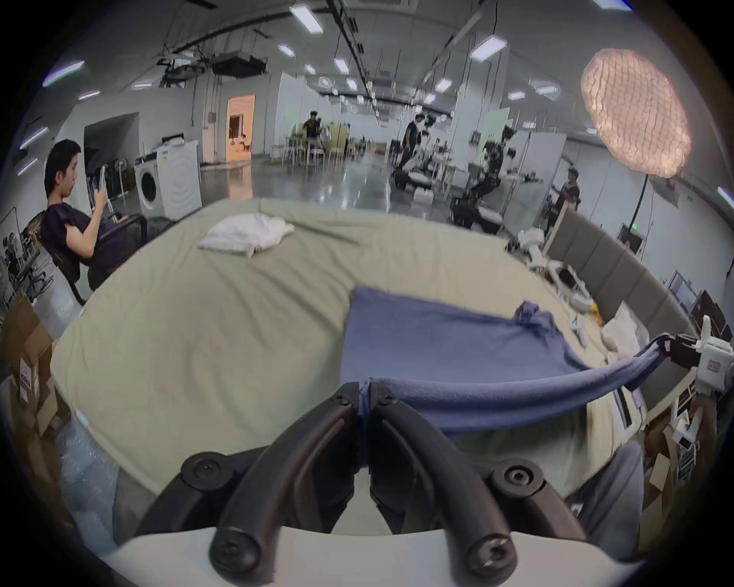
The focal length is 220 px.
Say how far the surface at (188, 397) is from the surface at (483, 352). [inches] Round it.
22 inches

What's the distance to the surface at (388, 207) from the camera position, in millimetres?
2748 millimetres

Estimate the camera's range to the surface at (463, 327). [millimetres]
462 millimetres

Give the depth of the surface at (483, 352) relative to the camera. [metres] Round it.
0.41 metres

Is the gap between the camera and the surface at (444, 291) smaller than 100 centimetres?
yes

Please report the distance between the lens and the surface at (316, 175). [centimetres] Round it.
389 centimetres

